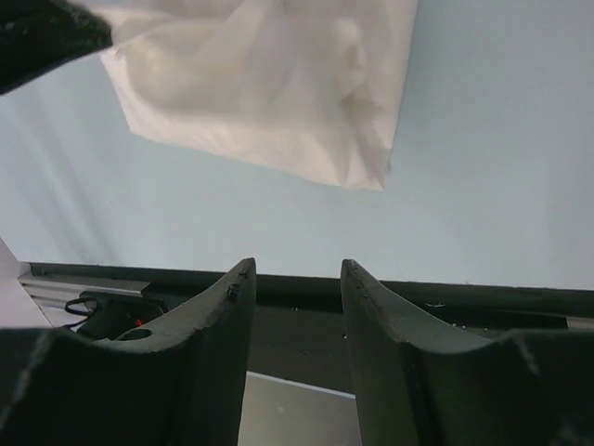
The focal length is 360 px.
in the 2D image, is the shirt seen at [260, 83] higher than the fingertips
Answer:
yes
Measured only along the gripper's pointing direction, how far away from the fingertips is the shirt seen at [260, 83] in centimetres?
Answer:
~11.6 centimeters
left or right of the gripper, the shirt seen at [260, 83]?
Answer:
left
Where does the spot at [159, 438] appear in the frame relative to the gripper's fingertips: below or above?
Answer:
below
